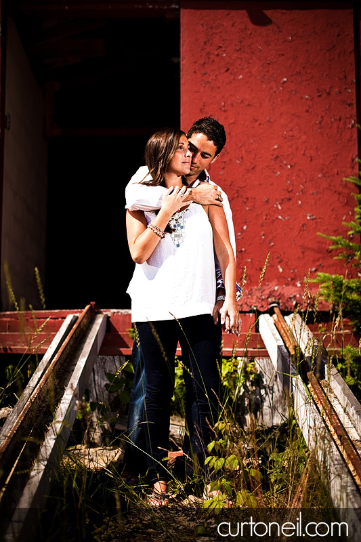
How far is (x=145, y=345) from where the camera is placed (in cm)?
263

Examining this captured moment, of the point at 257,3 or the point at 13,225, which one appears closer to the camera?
the point at 257,3

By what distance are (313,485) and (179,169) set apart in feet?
5.56

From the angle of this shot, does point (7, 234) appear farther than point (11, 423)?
Yes

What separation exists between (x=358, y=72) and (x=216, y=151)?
216 centimetres

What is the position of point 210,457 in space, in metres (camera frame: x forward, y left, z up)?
(2.35, -0.14, -0.84)

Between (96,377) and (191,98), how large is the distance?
2454 mm

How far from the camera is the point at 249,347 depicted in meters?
3.98

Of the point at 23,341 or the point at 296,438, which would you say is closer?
the point at 296,438

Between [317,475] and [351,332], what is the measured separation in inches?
81.0

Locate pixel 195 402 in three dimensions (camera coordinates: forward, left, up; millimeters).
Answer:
(2617, -74, -659)

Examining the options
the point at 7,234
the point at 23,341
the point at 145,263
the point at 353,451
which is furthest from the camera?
the point at 7,234

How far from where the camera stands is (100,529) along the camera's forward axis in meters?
2.24

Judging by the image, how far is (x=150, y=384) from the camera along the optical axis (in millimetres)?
2605

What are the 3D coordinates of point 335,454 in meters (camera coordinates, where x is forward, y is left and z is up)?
(2.31, -0.68, -0.81)

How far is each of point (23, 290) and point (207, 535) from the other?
14.2 feet

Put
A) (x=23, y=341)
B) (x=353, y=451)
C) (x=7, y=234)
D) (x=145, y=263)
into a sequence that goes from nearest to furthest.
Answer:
(x=353, y=451) < (x=145, y=263) < (x=23, y=341) < (x=7, y=234)

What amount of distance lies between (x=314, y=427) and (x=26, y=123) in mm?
5210

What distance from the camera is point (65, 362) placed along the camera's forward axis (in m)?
3.26

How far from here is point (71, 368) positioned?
3188 millimetres

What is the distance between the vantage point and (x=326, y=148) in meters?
4.41

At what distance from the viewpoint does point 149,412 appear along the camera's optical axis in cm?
259

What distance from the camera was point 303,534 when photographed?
2.08 meters
